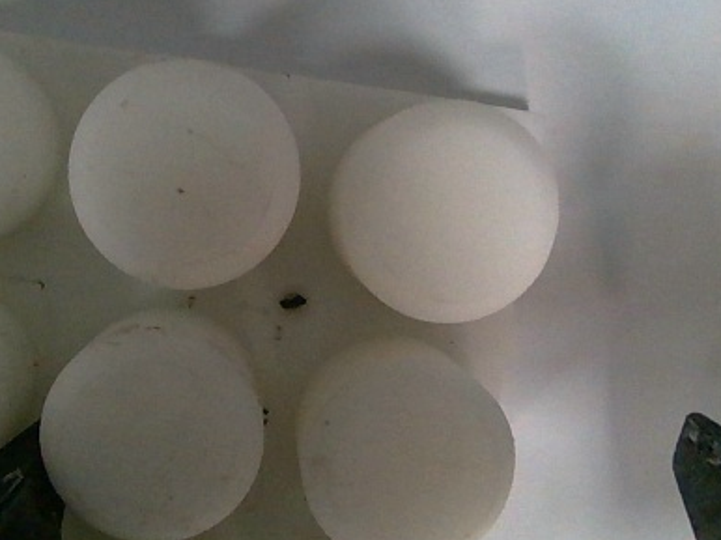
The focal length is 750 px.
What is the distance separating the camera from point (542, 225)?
86mm

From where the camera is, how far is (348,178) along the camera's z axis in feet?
0.28

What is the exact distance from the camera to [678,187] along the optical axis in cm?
10.8

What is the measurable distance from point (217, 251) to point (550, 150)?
0.05 meters

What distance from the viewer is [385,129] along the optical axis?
85 millimetres

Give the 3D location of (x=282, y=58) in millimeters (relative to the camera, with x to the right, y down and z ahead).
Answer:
(-11, -28, 99)

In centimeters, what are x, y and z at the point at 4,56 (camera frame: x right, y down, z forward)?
(-4.3, -2.6, 8.6)

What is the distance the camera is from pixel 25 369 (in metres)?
0.09

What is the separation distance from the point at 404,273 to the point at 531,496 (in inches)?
1.85

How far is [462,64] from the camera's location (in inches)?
4.02

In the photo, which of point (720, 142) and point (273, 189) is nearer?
point (273, 189)

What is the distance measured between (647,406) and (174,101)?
0.08 metres

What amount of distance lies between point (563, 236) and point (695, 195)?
0.064ft

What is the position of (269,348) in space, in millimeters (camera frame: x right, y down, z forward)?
(-13, 11, 102)

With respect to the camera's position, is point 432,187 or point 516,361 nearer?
point 432,187

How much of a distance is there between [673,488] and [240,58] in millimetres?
89

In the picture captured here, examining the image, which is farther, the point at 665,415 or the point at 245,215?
the point at 665,415

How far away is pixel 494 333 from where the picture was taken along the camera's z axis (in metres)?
0.11

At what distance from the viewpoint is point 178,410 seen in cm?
8.2

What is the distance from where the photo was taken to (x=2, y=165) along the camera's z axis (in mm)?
82
